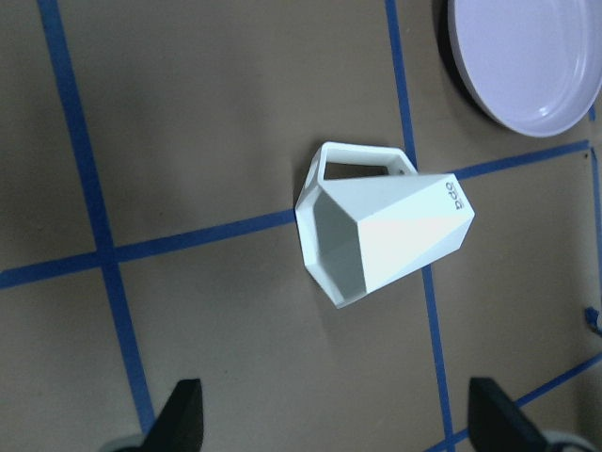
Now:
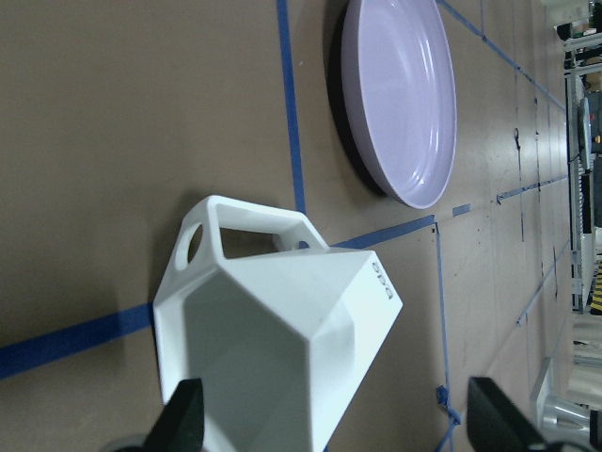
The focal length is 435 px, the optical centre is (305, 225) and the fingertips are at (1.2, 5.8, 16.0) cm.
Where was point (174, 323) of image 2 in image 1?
[308, 220]
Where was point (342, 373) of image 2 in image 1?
[391, 247]
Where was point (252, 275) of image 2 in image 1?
[336, 189]
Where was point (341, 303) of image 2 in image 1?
[394, 206]
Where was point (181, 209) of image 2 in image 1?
[311, 152]
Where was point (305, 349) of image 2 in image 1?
[356, 229]
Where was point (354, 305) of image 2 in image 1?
[408, 209]
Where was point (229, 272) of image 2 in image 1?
[323, 187]
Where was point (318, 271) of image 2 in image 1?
[387, 187]
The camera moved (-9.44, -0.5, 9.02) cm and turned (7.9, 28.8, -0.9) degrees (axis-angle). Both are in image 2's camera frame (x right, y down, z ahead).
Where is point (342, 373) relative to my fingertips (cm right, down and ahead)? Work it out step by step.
In image 1: (391, 247)
Lens distortion: small
Corrected for the turn = (391, 247) rotated by (-7.9, -28.8, 0.9) degrees = (165, 310)
Parallax in x = 165 − 342 = -177 px
Pixels from centre = 165 − 305 = -140 px
Depth = (focal length × move right − pixels from centre × move ahead) ÷ parallax = (435 × (-9.44) − (-140) × 9.02) ÷ (-177) = (-4106.4 − (-1262.8)) ÷ (-177) = -2843.6 ÷ (-177) = 16.1 cm
Right of the camera = (x − centre x) × depth ÷ focal length = (342 − 305) × 16.1 ÷ 435 = 1.4 cm
Down from the camera = (y − centre y) × depth ÷ focal length = (373 − 225) × 16.1 ÷ 435 = 5.5 cm
From the fingertips = (right, down, depth) − fingertips = (1.4, 5.5, 16.1) − (1.2, 5.8, 16.0) = (0.2, -0.3, 0.1) cm
Is that point where the fingertips would close? yes
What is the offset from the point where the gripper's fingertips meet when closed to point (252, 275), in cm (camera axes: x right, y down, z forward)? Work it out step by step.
In image 1: (336, 189)
Lens distortion: small
Corrected for the turn = (336, 189) rotated by (-7.9, -28.8, 0.9) degrees = (105, 249)
Parallax in x = 105 − 252 = -147 px
Pixels from centre = 105 − 305 = -200 px
Depth = (focal length × move right − pixels from centre × move ahead) ÷ parallax = (435 × (-9.44) − (-200) × 9.02) ÷ (-147) = (-4106.4 − (-1804)) ÷ (-147) = -2302.4 ÷ (-147) = 15.7 cm
Right of the camera = (x − centre x) × depth ÷ focal length = (252 − 305) × 15.7 ÷ 435 = -1.9 cm
Down from the camera = (y − centre y) × depth ÷ focal length = (275 − 225) × 15.7 ÷ 435 = 1.8 cm
From the fingertips = (right, down, depth) − fingertips = (-1.9, 1.8, 15.7) − (1.2, 5.8, 16.0) = (-3.1, -4.0, -0.3) cm
Is that point where the fingertips would close? no
